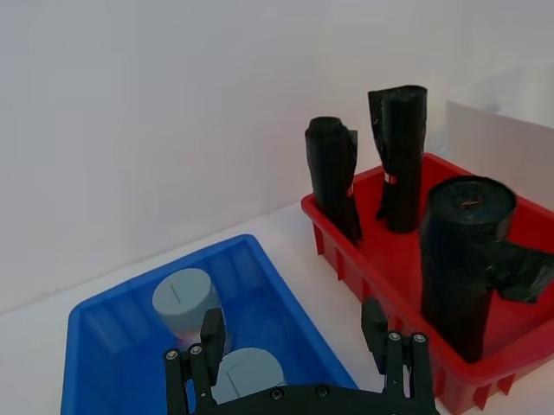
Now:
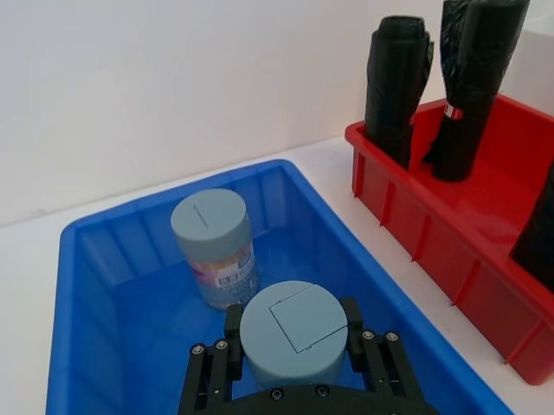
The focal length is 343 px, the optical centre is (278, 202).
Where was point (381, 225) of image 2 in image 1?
[339, 279]
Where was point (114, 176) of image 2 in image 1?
[115, 253]
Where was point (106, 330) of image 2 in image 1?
[106, 393]
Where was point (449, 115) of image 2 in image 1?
[387, 180]
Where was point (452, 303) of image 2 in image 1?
hidden
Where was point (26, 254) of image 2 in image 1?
[42, 329]
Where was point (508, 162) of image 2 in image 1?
hidden
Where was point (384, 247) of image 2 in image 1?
[341, 300]
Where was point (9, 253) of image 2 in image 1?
[28, 330]
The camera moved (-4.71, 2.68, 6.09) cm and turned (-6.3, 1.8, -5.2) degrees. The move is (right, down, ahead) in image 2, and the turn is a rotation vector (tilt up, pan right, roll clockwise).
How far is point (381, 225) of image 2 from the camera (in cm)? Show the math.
Match in image 1: (339, 279)
Lens distortion: small
With the camera's turn undone = (339, 279) rotated by (6.3, -1.8, 5.2) degrees = (322, 245)
Disparity in x = 322 - 381 = -59 px
Pixels from centre = 322 - 278 = 44 px
Depth = (focal length × move right - pixels from centre × move ahead) / disparity = (343 × (-4.71) - 44 × 6.09) / (-59) = (-1615.53 - 267.96) / (-59) = -1883.49 / (-59) = 31.9 cm
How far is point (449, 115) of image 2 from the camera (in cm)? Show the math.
Match in image 1: (387, 180)
Lens distortion: small
With the camera's turn undone = (387, 180) rotated by (6.3, -1.8, 5.2) degrees = (380, 152)
Disparity in x = 380 - 449 = -69 px
Pixels from centre = 380 - 278 = 102 px
Depth = (focal length × move right - pixels from centre × move ahead) / disparity = (343 × (-4.71) - 102 × 6.09) / (-69) = (-1615.53 - 621.18) / (-69) = -2236.71 / (-69) = 32.4 cm
